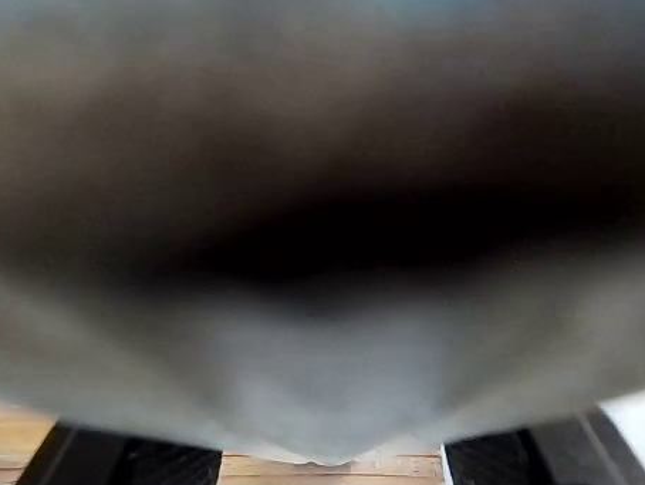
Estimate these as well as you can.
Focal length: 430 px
The z-distance from the camera to the spot at (144,132) is 8.2 cm.
Taking depth into account, the spot at (353,141) and the spot at (270,185) are 1.6 cm apart.
The distance from the camera to the spot at (147,117) comes out to 8.3 cm.
The distance from the camera to the spot at (412,150) exceeds that to the spot at (223,356) by 2.3 cm.
The distance from the camera to the spot at (270,185) is 7.2 cm.
From the viewpoint of this photo, the spot at (576,239) is 6.2 cm away.
In this image, the depth of the spot at (353,141) is roughly 7.5 cm.
